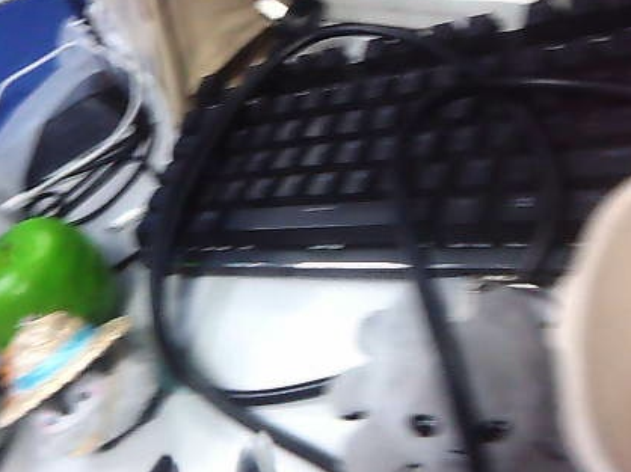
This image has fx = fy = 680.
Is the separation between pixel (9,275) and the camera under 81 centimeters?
yes
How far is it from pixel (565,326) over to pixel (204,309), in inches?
Approximately 8.8 inches.
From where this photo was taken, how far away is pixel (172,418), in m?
Its depth is about 0.343 meters.
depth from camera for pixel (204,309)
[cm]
Around 37.7 centimeters.
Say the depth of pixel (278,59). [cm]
Depth: 39.8 centimeters.
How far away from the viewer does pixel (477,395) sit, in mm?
211 millimeters.
